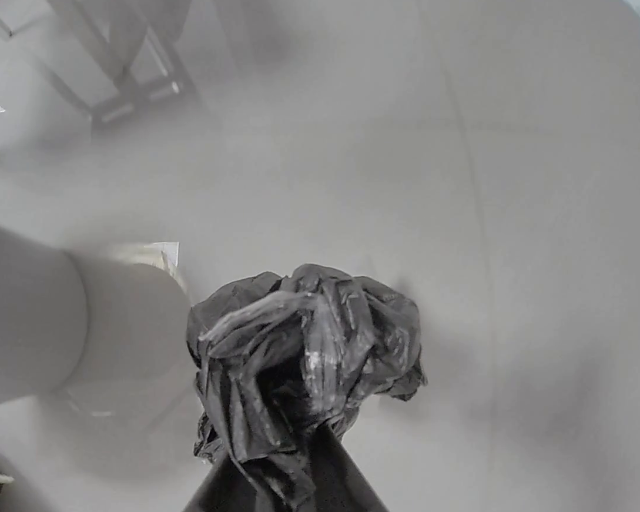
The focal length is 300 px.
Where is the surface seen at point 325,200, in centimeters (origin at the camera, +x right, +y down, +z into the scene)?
(0.6, -5.6, 30.2)

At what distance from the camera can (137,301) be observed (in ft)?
0.921

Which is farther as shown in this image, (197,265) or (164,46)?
(164,46)

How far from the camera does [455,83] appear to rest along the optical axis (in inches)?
13.04

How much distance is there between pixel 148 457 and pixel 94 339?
14.0cm

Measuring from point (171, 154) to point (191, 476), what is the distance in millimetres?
350

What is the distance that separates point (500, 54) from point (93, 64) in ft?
1.986

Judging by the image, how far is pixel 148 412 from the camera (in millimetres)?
259

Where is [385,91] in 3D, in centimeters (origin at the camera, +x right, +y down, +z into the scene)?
(8.0, -19.0, 32.7)

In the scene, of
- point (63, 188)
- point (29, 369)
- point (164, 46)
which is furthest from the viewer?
point (164, 46)

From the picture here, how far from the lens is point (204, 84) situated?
0.330m

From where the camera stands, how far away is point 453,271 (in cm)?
29.0

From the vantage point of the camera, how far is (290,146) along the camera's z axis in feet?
1.026

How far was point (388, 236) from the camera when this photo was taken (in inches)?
11.65

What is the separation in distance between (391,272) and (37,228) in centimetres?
43.8

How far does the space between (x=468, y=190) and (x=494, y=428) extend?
0.242 meters

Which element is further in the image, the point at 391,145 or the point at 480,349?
the point at 391,145

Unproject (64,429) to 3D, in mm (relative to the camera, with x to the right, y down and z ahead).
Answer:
(-288, 207, 248)

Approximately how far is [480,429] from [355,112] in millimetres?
355

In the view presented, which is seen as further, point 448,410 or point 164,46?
point 164,46

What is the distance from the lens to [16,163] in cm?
31.4

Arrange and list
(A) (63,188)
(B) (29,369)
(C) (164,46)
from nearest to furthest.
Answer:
1. (B) (29,369)
2. (A) (63,188)
3. (C) (164,46)

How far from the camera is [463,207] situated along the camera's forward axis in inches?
11.90
